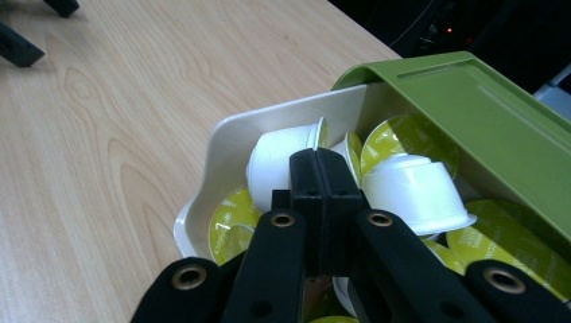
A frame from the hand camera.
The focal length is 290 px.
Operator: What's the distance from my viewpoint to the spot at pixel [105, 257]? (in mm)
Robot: Approx. 175 millimetres.
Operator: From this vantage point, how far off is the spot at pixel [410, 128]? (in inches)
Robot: Approx. 6.4 inches.
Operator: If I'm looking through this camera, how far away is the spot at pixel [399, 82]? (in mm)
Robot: Approx. 149 millimetres.
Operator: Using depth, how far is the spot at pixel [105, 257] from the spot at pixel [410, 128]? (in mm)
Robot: Approx. 193 millimetres.
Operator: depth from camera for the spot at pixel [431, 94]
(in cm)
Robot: Approx. 15.5 centimetres.
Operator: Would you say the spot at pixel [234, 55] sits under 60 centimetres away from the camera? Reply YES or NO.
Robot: YES.
